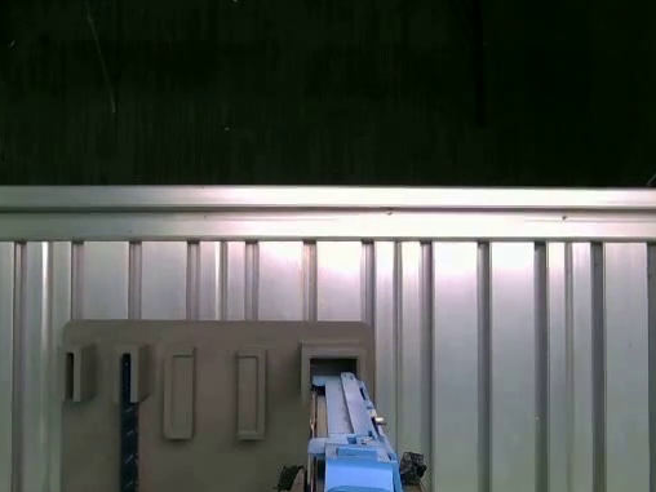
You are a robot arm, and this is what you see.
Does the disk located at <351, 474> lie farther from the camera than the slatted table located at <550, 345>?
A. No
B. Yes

A

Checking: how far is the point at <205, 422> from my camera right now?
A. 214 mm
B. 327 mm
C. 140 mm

B

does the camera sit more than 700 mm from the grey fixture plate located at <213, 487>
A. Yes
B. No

B

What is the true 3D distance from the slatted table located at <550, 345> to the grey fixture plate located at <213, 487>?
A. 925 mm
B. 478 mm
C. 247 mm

C

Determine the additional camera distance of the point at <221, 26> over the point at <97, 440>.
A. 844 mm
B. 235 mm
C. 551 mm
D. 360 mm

A

